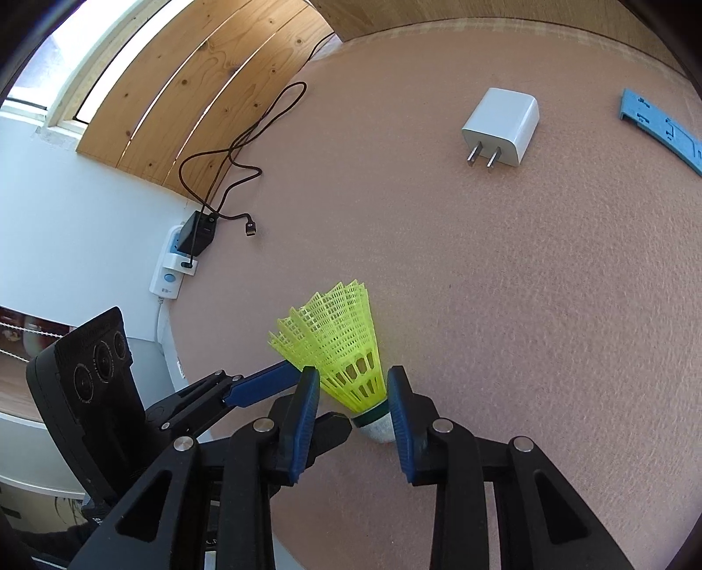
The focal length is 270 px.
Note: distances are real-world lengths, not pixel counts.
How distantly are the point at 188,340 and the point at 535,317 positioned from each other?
0.39 metres

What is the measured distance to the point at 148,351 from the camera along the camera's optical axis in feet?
1.33

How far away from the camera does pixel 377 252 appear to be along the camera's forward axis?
0.17 m

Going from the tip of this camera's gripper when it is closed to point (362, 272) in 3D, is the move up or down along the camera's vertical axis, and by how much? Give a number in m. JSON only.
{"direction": "up", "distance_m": 0.057}

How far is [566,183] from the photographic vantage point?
0.10 m

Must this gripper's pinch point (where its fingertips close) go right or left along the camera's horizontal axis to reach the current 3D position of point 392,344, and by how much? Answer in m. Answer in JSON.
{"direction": "right", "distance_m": 0.021}

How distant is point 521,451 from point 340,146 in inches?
9.85

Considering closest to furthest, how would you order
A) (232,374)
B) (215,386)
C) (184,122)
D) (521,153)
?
(521,153) → (215,386) → (232,374) → (184,122)

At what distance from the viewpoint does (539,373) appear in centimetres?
10.0

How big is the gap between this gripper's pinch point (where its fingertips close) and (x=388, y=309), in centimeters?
4.7

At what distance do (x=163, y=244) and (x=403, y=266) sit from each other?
1.351 ft

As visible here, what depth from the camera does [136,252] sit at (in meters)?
0.34

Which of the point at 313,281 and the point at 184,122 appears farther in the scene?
the point at 184,122

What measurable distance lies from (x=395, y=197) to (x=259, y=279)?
145 millimetres

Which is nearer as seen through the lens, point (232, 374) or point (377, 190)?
point (377, 190)

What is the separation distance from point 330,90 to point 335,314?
0.987 feet

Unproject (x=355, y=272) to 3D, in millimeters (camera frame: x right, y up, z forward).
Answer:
(2, 21, 176)

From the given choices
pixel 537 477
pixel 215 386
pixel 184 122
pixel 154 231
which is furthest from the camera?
pixel 154 231

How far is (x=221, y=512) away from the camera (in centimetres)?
4.4

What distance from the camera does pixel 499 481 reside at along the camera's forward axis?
0.06m

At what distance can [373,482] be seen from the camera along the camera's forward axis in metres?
0.14

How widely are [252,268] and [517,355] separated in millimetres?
235

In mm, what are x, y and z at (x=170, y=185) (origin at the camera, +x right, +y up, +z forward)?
(-287, 188, 326)

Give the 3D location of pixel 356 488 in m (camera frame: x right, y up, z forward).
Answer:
(0.002, -0.115, 0.141)

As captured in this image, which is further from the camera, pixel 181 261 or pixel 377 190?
pixel 181 261

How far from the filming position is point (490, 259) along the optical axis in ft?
0.41

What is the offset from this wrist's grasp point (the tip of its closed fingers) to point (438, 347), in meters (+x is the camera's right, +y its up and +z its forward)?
(0.043, 0.014, 0.004)
